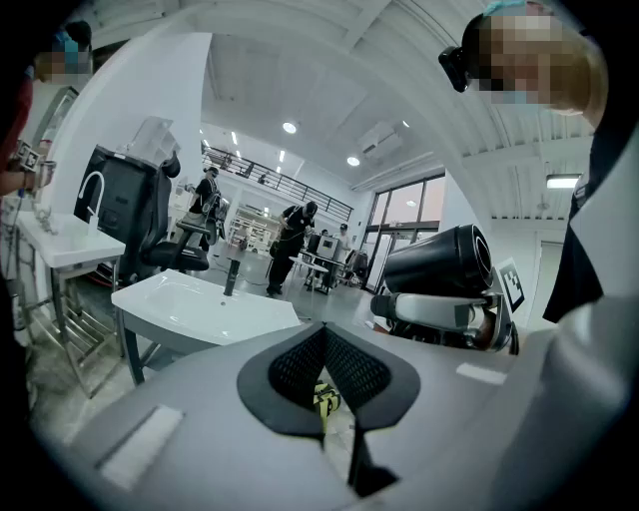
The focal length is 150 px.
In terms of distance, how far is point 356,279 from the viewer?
17.432 ft

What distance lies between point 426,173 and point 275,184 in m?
5.475

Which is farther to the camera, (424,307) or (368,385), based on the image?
(424,307)

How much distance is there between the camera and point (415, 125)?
2569 millimetres

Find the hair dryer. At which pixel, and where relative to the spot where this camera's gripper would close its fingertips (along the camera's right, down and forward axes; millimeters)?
[439, 262], offset (111, -42, 19)

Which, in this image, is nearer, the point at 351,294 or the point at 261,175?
the point at 351,294

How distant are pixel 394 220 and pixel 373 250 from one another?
1332 millimetres

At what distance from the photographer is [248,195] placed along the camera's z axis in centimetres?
514.9

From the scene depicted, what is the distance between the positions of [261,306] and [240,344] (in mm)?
693

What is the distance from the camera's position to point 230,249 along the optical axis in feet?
13.920

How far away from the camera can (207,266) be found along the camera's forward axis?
99.4 cm

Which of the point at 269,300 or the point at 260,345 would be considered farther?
the point at 269,300

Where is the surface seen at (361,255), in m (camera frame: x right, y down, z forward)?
(1.468, 0.112, 5.359)

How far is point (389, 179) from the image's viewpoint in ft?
16.442

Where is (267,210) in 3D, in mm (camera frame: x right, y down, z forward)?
(-2100, -1617, 5500)

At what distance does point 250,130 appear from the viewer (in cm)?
455.4

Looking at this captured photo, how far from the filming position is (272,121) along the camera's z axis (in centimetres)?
419.7

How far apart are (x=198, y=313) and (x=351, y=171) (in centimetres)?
692.5
